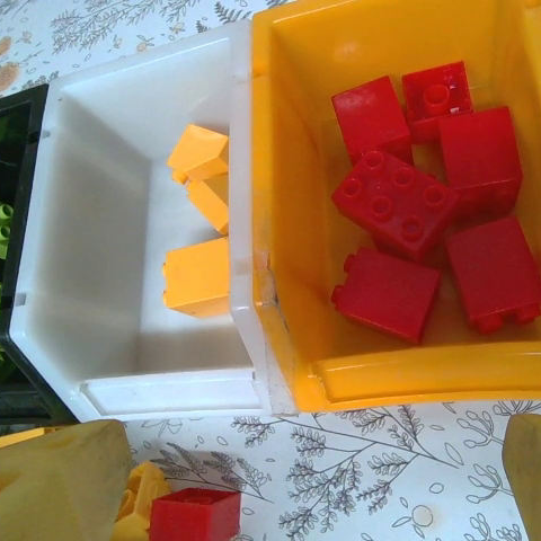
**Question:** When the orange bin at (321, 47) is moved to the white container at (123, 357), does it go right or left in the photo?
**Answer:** Left

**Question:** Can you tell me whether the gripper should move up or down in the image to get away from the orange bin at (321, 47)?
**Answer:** Down

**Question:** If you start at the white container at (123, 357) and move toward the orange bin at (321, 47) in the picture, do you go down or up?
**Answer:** Up

